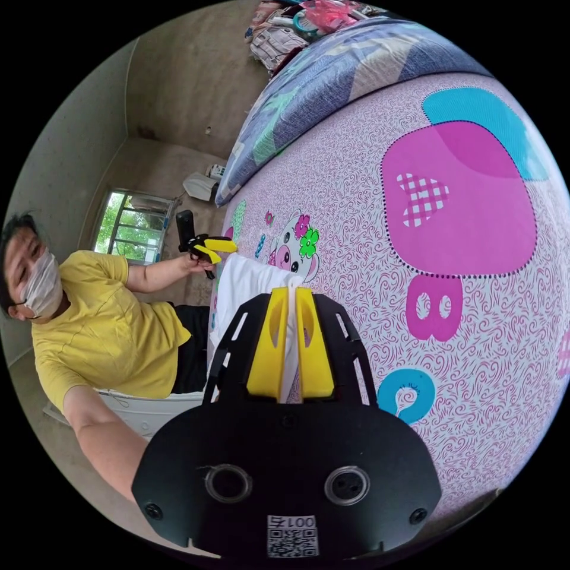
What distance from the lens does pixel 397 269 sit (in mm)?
112

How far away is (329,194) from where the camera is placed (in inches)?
7.04

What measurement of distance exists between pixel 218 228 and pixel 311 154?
340.2 centimetres

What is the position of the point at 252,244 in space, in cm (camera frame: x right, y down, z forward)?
(-7.6, -10.1, 34.6)

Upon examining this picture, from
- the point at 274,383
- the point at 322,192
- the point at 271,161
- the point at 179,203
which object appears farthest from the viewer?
the point at 179,203

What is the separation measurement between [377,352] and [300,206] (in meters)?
0.21

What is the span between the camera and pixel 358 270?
0.14m

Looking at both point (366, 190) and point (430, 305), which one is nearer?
point (430, 305)

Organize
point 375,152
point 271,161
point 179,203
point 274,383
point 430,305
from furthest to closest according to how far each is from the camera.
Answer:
1. point 179,203
2. point 271,161
3. point 375,152
4. point 430,305
5. point 274,383

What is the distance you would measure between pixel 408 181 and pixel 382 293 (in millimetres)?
101

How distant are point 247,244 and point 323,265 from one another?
239 mm

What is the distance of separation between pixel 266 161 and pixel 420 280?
0.42m

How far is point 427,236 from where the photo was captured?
0.09 m

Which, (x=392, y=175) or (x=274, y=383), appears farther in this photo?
(x=392, y=175)

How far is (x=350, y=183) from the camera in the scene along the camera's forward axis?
15.4cm

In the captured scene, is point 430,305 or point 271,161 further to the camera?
point 271,161

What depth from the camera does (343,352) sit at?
0.238ft

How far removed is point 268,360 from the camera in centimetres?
7.1

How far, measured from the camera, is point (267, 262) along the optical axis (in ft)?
0.92

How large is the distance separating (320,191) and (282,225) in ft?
0.28

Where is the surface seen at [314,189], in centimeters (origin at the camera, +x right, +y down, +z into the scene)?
(3.7, -13.9, 20.1)

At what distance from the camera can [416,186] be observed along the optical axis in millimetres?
96

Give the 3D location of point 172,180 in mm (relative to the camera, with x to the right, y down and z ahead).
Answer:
(-2311, -2235, 2456)
